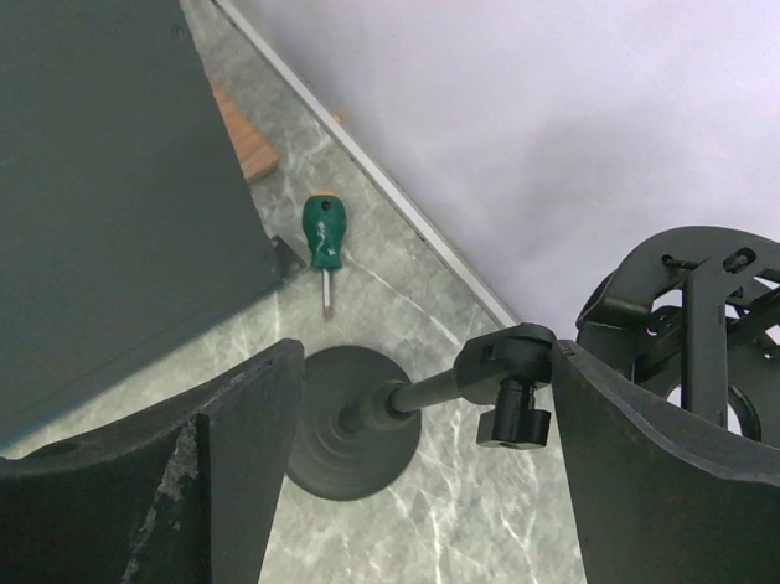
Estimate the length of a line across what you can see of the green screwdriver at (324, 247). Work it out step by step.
Physical span ≈ 9.4 cm
Edge pixels: (324, 194), (324, 316)
Span in pixels = 316 - 194 = 122 px
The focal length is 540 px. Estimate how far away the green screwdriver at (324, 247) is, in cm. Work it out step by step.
Depth = focal length · physical span / span in pixels = 540 · 9.4 / 122 = 41.6 cm
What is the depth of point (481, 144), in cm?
39.3
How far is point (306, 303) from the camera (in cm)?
41.6
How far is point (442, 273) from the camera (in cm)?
45.7
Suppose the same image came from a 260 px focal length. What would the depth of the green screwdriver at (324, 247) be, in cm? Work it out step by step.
Depth = focal length · physical span / span in pixels = 260 · 9.4 / 122 = 20.0 cm
